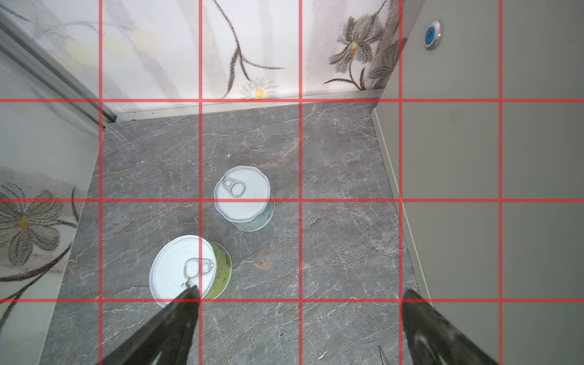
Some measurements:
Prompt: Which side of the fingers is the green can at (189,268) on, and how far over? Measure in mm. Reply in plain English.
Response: From here, 126 mm left.

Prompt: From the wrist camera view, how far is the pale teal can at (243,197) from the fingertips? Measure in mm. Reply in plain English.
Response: 196 mm, roughly.

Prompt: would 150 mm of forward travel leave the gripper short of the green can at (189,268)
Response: No

